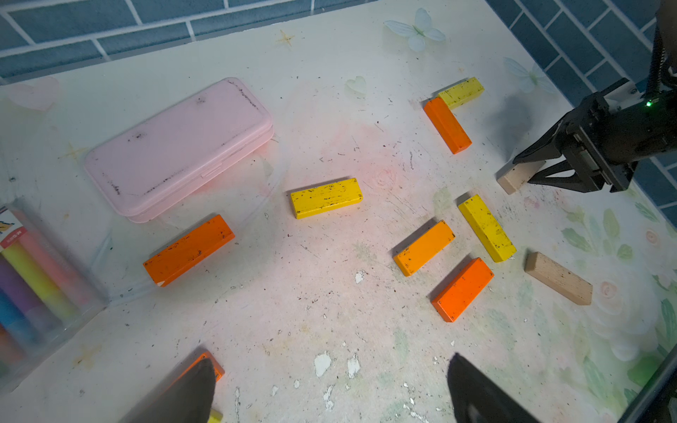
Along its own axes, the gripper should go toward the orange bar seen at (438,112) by 16.5 centimeters right and 6.8 centimeters up.
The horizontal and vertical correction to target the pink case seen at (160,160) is 18.8 centimeters left and 2.9 centimeters up.
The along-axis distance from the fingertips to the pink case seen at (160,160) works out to 20.1 centimeters.
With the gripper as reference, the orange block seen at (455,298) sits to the right.
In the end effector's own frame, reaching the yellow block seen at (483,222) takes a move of 20.9 centimeters right, 5.7 centimeters down and 23.0 centimeters forward.
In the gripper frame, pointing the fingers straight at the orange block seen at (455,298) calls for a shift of 15.2 centimeters right and 11.9 centimeters down.
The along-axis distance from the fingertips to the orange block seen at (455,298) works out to 15.9 centimeters.
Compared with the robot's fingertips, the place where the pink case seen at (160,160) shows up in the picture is higher.
